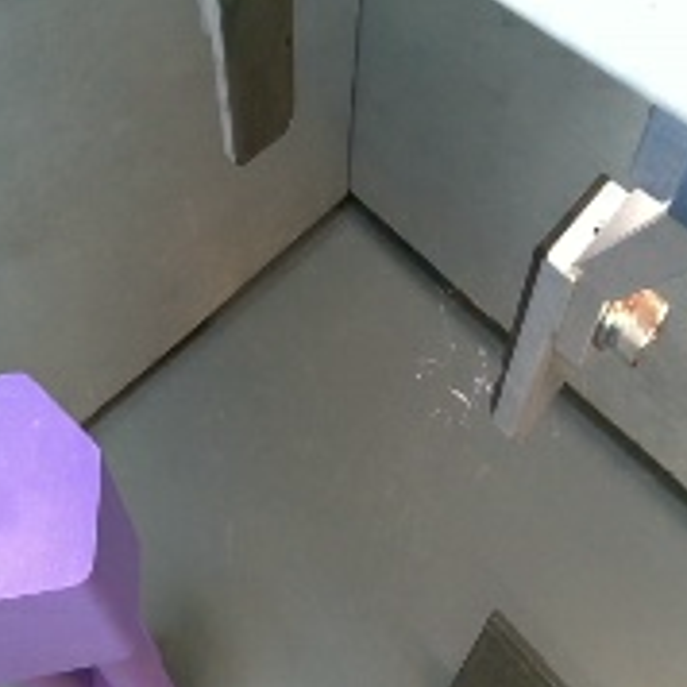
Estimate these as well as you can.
(1) Between the spot at (577, 21) and the spot at (191, 638), which is at greater depth?
a. the spot at (191, 638)
b. the spot at (577, 21)
Solution: a
(2) How far is the spot at (179, 661) to the spot at (156, 245)?
a. 17.0 cm
b. 24.3 cm
Solution: a
(3) What is the distance between the camera and the spot at (376, 13)?
a. 82.1 cm
b. 166.6 cm
c. 40.5 cm
d. 19.9 cm
Solution: c
(4) I want to know how far the spot at (179, 661) is from the camera.
a. 26.9 cm
b. 16.6 cm
Solution: a
(5) how far is the spot at (191, 638) from the spot at (546, 457) in real life
a. 4.8 cm
b. 9.7 cm
c. 2.4 cm
d. 19.4 cm
Solution: d
(6) The spot at (75, 75) — depth?
a. 15.8 cm
b. 31.7 cm
Solution: b
